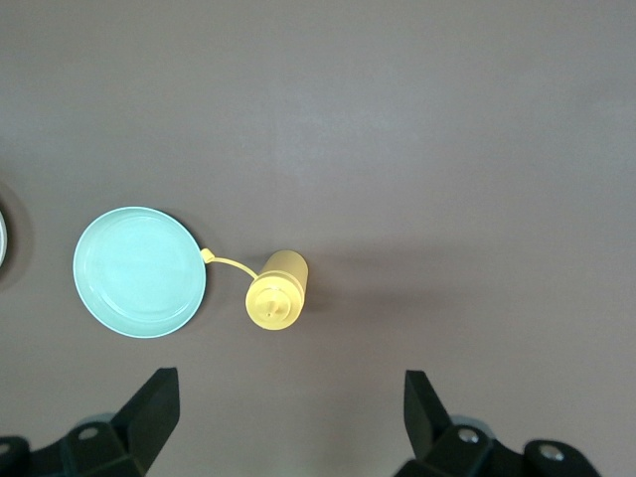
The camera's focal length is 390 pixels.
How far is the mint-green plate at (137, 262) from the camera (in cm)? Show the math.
Actual size: about 19.7 cm
Opposite edges: (74, 272), (205, 272)
Apparent size = 205 - 74 = 131 px
Depth = focal length * actual size / apparent size = 390 * 19.7 / 131 = 58.6 cm
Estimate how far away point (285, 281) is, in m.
0.411
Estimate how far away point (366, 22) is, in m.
0.519
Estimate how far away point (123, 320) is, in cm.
58.5
